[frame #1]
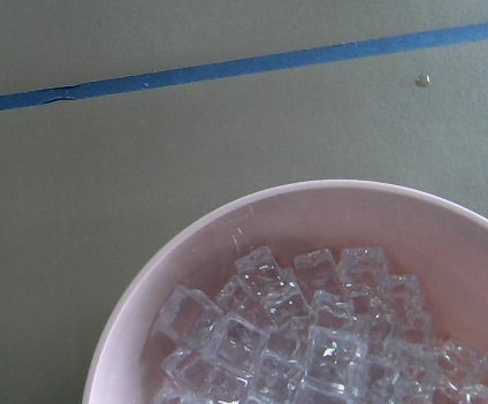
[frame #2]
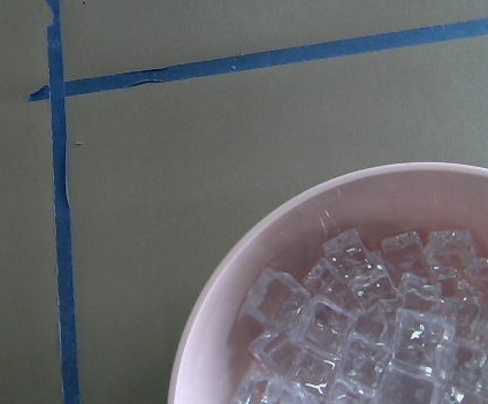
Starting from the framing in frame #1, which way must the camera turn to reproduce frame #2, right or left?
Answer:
left
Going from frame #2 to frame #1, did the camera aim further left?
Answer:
no
